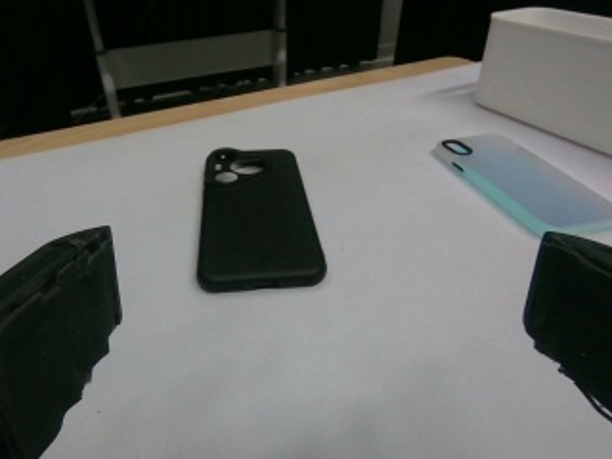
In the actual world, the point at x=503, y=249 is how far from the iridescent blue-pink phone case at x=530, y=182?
Approximately 86 mm.

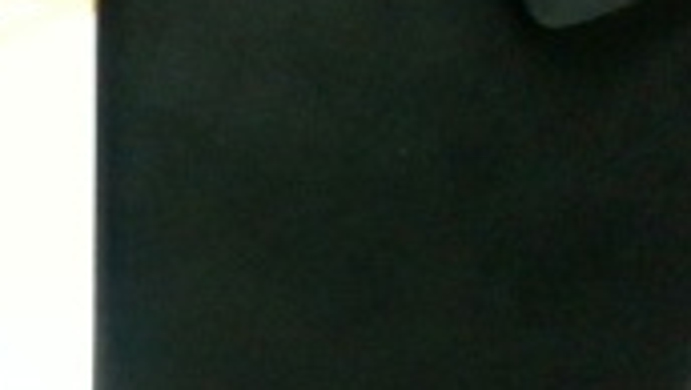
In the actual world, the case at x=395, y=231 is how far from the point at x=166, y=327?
Approximately 27 mm.

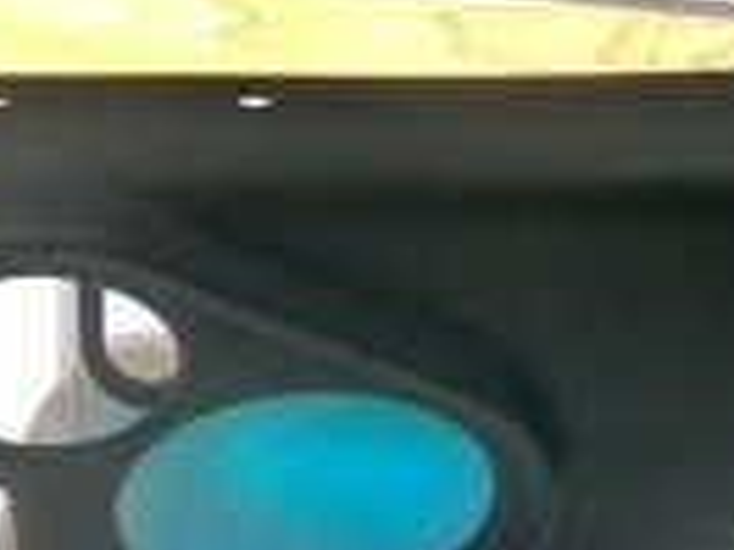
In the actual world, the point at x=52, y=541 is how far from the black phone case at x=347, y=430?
Approximately 24 mm.

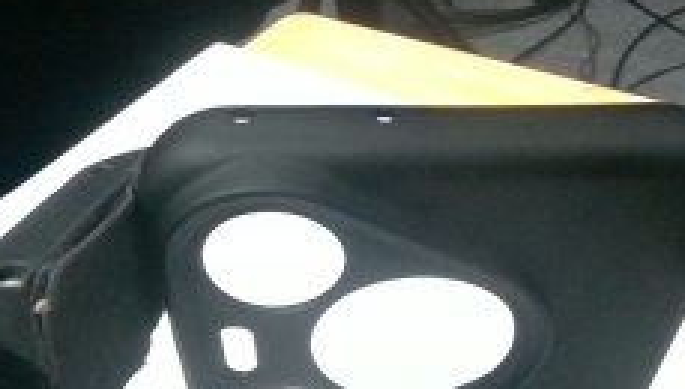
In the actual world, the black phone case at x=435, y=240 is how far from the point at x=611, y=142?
Approximately 24 mm.

